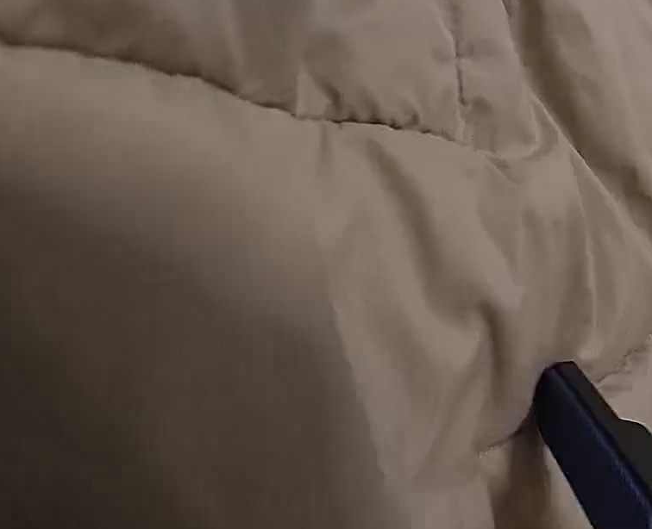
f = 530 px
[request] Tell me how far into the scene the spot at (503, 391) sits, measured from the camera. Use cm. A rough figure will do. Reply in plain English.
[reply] From the lens, the spot at (503, 391) is about 10 centimetres away.
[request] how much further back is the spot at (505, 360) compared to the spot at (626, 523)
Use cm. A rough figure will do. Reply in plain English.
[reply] The difference in camera distance, the spot at (505, 360) minus the spot at (626, 523), is 2 centimetres.
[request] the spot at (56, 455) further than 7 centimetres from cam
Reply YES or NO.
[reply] NO
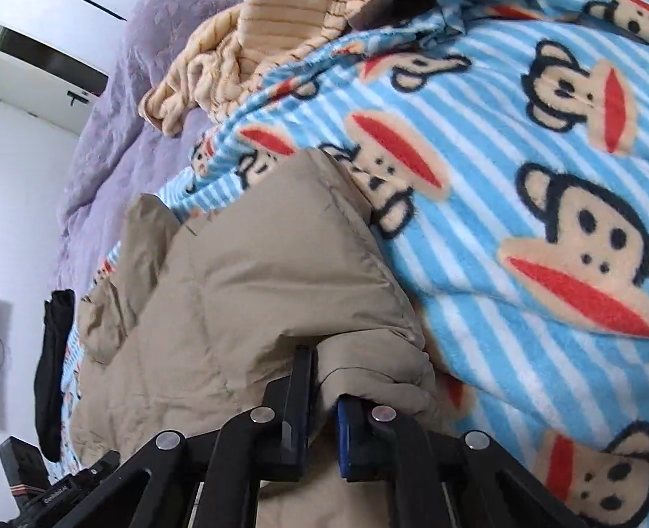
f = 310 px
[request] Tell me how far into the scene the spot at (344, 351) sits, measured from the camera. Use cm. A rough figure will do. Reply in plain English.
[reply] From the lens, the spot at (344, 351) is about 11 centimetres away.
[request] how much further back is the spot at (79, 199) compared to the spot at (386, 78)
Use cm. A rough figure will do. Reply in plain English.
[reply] The difference in camera distance, the spot at (79, 199) minus the spot at (386, 78), is 54 centimetres.
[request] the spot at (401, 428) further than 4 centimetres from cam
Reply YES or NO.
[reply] YES
